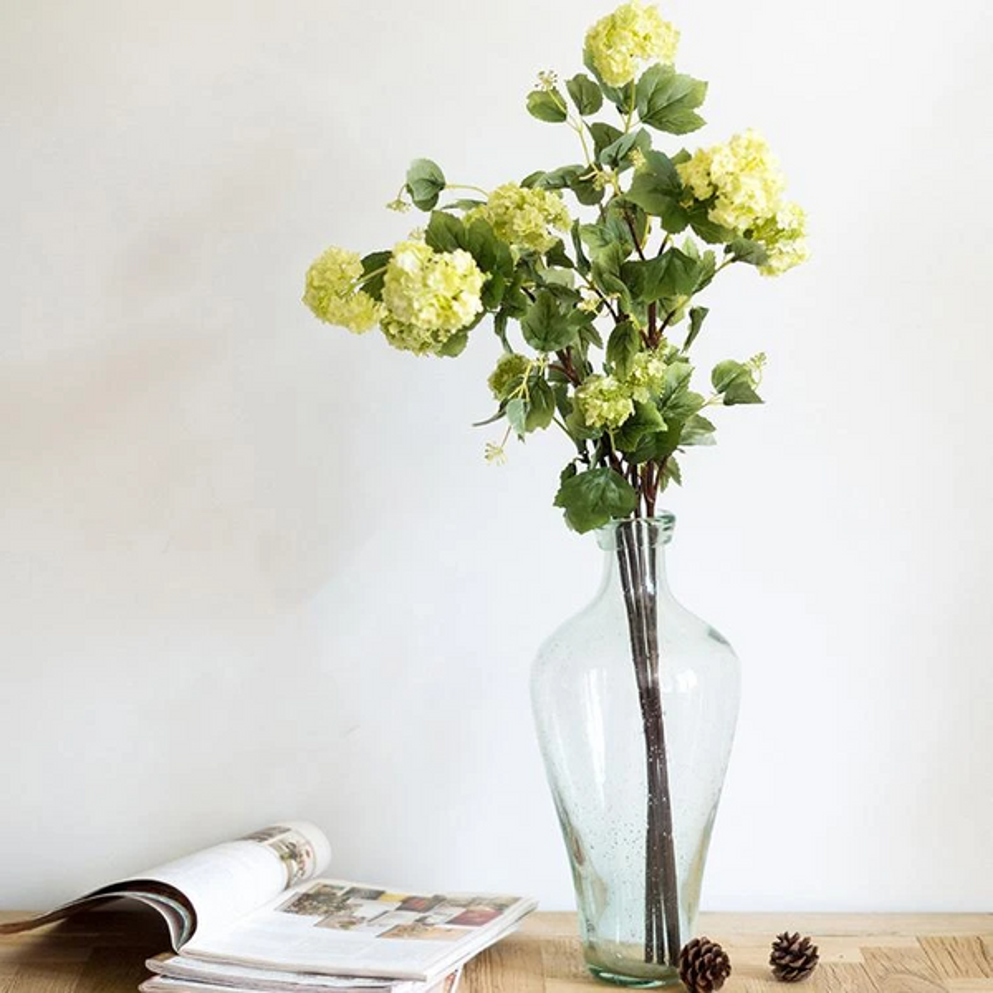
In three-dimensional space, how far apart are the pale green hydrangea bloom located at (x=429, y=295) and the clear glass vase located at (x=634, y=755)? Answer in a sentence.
As the crow flies, the pale green hydrangea bloom located at (x=429, y=295) to the clear glass vase located at (x=634, y=755) is 43 cm.

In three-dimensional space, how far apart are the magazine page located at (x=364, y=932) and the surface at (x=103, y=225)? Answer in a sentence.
As the crow flies, the magazine page located at (x=364, y=932) to the surface at (x=103, y=225) is 69 cm.

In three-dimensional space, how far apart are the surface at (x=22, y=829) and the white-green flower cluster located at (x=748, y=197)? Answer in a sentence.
As the crow flies, the surface at (x=22, y=829) to the white-green flower cluster located at (x=748, y=197) is 92 cm.

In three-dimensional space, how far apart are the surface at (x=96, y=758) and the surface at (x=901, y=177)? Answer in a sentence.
As the crow flies, the surface at (x=96, y=758) to the surface at (x=901, y=177) is 92 cm.

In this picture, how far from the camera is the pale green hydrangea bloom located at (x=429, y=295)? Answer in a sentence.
In camera coordinates, the pale green hydrangea bloom located at (x=429, y=295) has a depth of 167 cm.

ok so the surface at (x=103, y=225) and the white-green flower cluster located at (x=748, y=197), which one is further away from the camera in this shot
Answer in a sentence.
For the surface at (x=103, y=225) versus the white-green flower cluster located at (x=748, y=197), the deeper object is the surface at (x=103, y=225).

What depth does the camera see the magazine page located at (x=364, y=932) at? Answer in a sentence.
From the look of it, the magazine page located at (x=364, y=932) is 187 cm from the camera.

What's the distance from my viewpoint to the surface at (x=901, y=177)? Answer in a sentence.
Relative to the camera, the surface at (x=901, y=177) sits at a depth of 202 cm.

